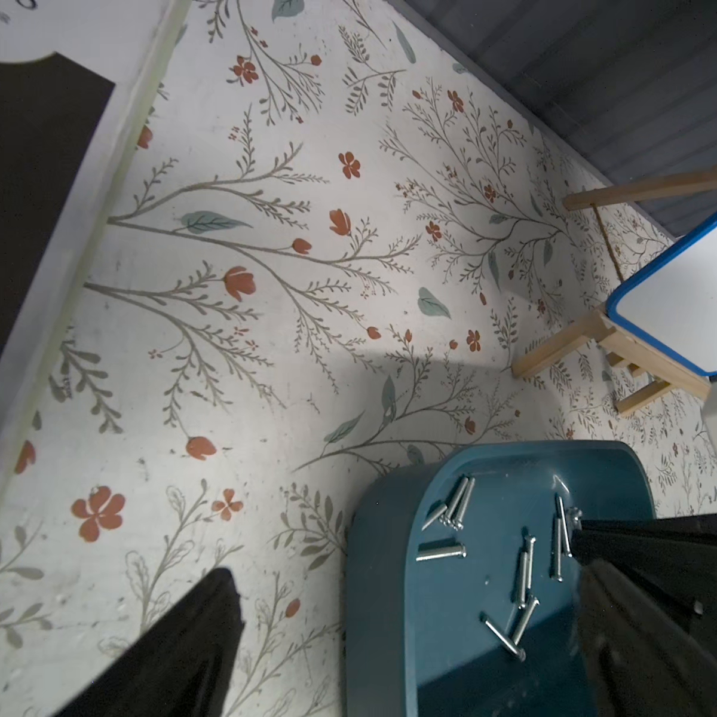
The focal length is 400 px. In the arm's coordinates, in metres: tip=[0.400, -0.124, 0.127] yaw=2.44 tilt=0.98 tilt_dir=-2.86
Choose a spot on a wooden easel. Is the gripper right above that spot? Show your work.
Wooden easel: at (634, 354)
Spot straight below the gripper: (248, 542)
Error right in the picture ≈ 0.223 m
Error up in the picture ≈ 0.102 m
Picture right, in the arm's axes = (cos(yaw), sin(yaw)) = (cos(2.44), sin(2.44)) = (-0.764, 0.645)
Picture up, in the arm's axes = (-sin(yaw), cos(yaw)) = (-0.645, -0.764)
Move = error right * picture right + error up * picture up = 0.223 * (-0.764, 0.645) + 0.102 * (-0.645, -0.764) = (-0.236, 0.066) m
Goal = tip + move = (0.400, -0.124) + (-0.236, 0.066) = (0.164, -0.058) m
Distance to move = sqrt((-0.236)^2 + 0.066^2) = 0.245 m
Lined up (within 0.02 m)? 0.245 >= 0.02, so no
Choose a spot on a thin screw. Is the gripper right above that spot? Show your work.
Thin screw: at (515, 650)
Spot straight below the gripper: (248, 542)
Error right in the picture ≈ 0.175 m
Error up in the picture ≈ -0.072 m
Picture right, in the arm's axes = (cos(yaw), sin(yaw)) = (cos(2.44), sin(2.44)) = (-0.764, 0.645)
Picture up, in the arm's axes = (-sin(yaw), cos(yaw)) = (-0.645, -0.764)
Move = error right * picture right + error up * picture up = 0.175 * (-0.764, 0.645) + (-0.072) * (-0.645, -0.764) = (-0.087, 0.168) m
Goal = tip + move = (0.400, -0.124) + (-0.087, 0.168) = (0.313, 0.044) m
Distance to move = sqrt((-0.087)^2 + 0.168^2) = 0.189 m
Lined up (within 0.02 m)? 0.189 >= 0.02, so no
